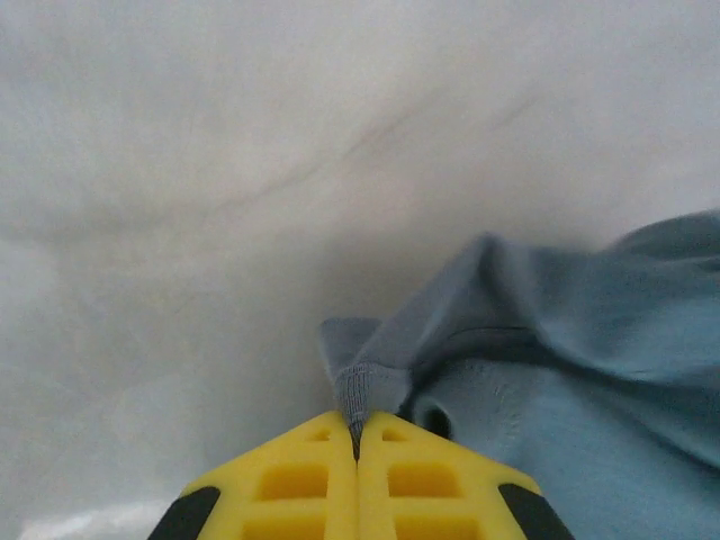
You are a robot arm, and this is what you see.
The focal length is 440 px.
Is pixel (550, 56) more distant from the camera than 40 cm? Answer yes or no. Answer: no
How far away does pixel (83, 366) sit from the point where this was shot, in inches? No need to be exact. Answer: approx. 6 in
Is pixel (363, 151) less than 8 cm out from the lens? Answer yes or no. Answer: no
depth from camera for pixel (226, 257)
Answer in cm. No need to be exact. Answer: approx. 16 cm
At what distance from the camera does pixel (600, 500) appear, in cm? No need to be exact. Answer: approx. 13 cm
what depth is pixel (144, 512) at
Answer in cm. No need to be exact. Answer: approx. 16 cm
